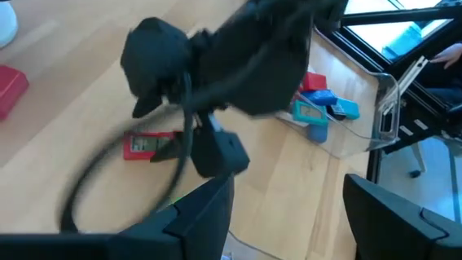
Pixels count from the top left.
### Which way is the red block seen at x=13, y=79 from the fingertips, left or right, and how far? No need to be exact.
left: 279 millimeters

### In gripper-forward terms, how far away is the red block seen at x=13, y=79 from the tips? No need to be exact.
roughly 188 millimeters

### Determine the vertical component, in the gripper camera image, of the red block seen at x=13, y=79's offset from the gripper's pointing line. No need to be exact.
up: 19 millimeters

